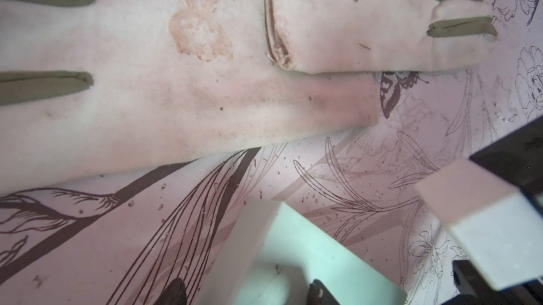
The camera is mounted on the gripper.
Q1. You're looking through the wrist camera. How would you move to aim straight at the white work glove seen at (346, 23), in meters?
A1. right 0.066, up 0.102

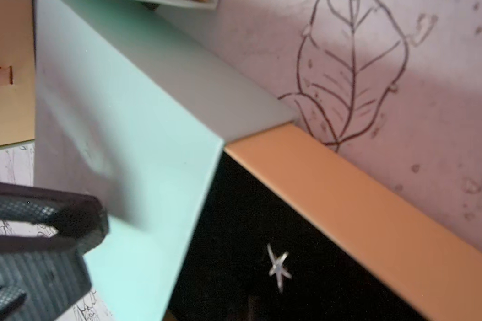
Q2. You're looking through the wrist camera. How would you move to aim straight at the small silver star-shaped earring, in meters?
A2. right 0.008, up 0.021

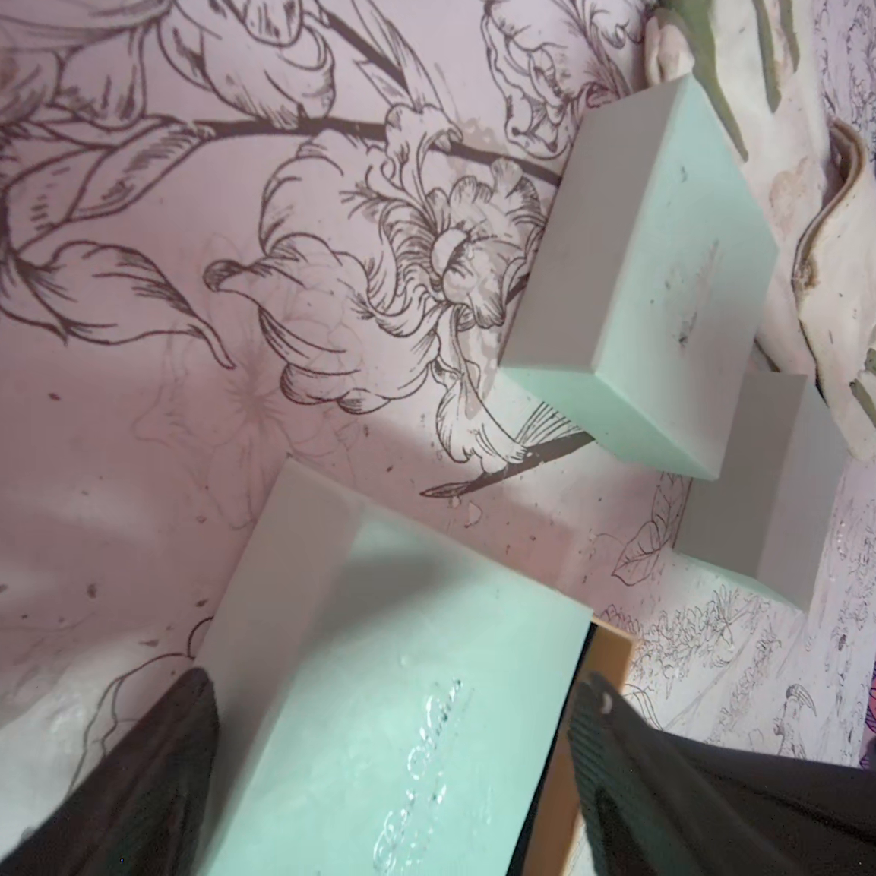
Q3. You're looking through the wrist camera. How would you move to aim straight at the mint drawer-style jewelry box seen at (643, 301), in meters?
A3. right 0.072, up 0.048

